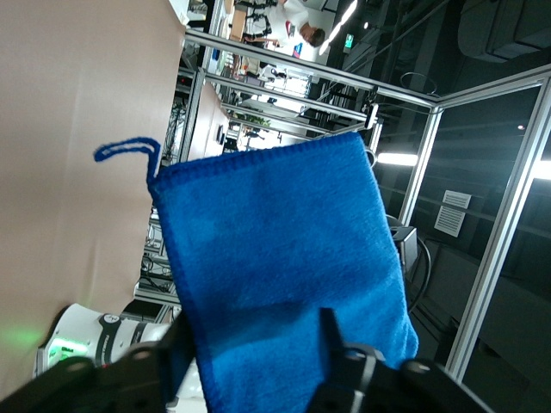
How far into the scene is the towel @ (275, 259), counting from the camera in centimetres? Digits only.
15.6
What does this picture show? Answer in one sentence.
It shows a gripper's view of a blue cloth in front of a light-coloured tabletop, with a white robot arm part, metal frames and a person in the background.
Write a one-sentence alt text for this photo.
A blue cloth with a hanging loop is held up by a dark gripper in an indoor workspace with metal framing.
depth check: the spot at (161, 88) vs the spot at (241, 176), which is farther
spot at (161, 88)
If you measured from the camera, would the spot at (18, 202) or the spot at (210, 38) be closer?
spot at (18, 202)
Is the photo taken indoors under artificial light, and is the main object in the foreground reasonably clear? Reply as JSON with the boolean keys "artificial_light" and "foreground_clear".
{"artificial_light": true, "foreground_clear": true}
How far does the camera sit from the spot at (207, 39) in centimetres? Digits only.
135.9
